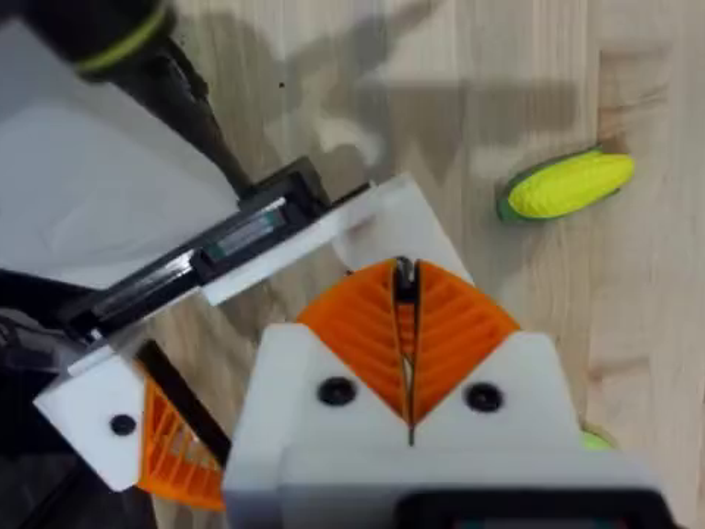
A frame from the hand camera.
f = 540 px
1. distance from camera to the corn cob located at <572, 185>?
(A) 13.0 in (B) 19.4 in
(A)
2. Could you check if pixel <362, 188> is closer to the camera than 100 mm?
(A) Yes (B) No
(B)
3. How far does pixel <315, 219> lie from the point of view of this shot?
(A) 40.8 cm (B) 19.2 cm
(B)
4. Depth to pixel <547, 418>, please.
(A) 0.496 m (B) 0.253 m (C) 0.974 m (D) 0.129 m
(D)
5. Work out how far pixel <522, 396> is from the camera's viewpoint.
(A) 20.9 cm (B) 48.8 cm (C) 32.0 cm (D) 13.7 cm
(D)
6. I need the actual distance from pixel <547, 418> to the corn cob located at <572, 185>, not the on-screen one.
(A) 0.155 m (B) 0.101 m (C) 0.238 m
(C)
